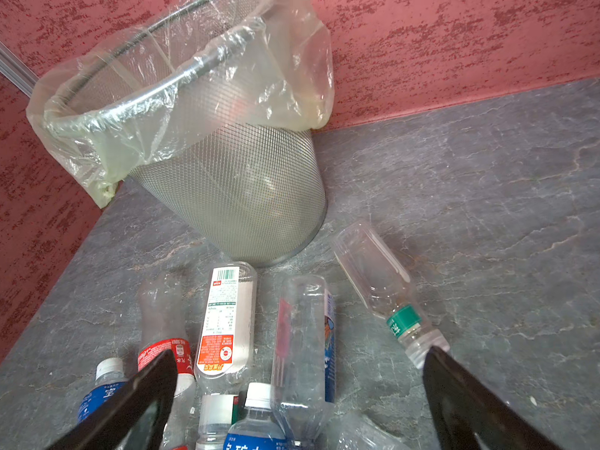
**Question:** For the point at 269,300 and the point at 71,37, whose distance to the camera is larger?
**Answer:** The point at 71,37, it's more distant.

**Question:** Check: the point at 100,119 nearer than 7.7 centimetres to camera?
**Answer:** No.

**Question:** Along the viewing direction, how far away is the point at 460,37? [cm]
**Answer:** Depth: 40.9 centimetres.

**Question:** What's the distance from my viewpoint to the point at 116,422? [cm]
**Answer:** It's roughly 6.7 centimetres from the lens.

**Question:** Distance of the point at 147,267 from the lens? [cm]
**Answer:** Its depth is about 50.2 centimetres.

